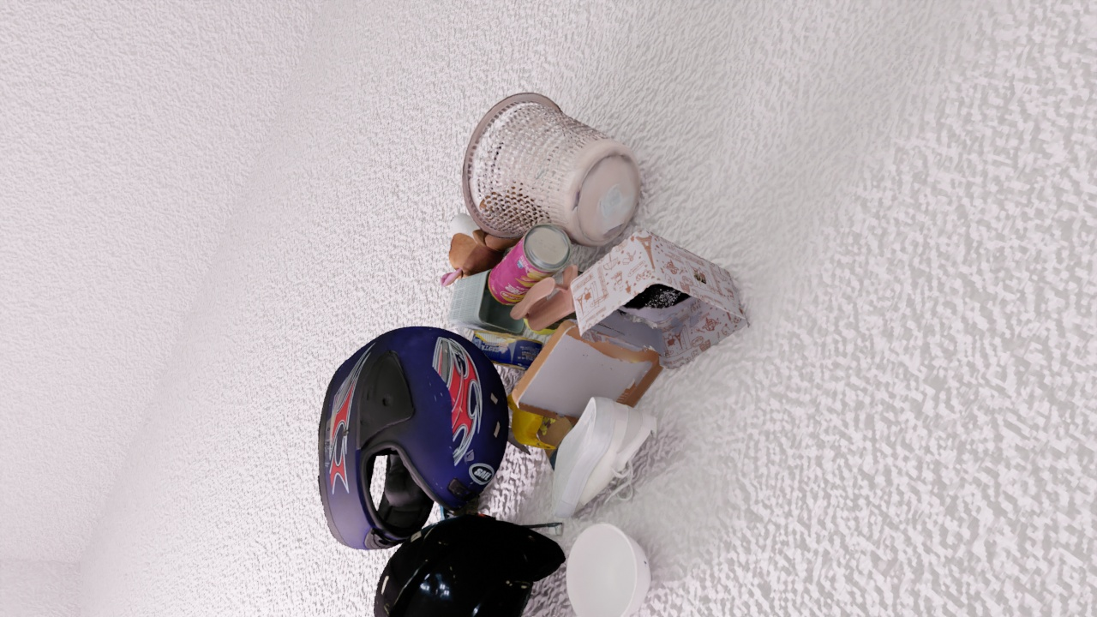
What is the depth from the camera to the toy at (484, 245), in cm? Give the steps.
Edges: (451, 237), (521, 237)
True span across the line of sight ≈ 11.9 cm
Span in the image = 521 - 451 = 70 px
Focal length ≈ 790 px
Distance from the camera = focal length · true span / span in the image = 790 · 11.9 / 70 = 134.3 cm
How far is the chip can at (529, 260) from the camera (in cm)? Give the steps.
Edges: (490, 293), (565, 233)
True span across the line of sight ≈ 14.1 cm
Span in the image = √((565 - 490)² + (293 - 233)²) = 96 px
Distance from the camera = focal length · true span / span in the image = 790 · 14.1 / 96 = 116.0 cm
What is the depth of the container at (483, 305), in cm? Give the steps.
Edges: (450, 321), (523, 321)
True span across the line of sight ≈ 12.0 cm
Span in the image = 523 - 450 = 73 px
Distance from the camera = focal length · true span / span in the image = 790 · 12.0 / 73 = 129.9 cm
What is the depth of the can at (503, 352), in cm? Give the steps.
Edges: (471, 341), (538, 354)
True span across the line of sight ≈ 10.8 cm
Span in the image = √((538 - 471)² + (354 - 341)²) = 68 px
Distance from the camera = focal length · true span / span in the image = 790 · 10.8 / 68 = 125.5 cm
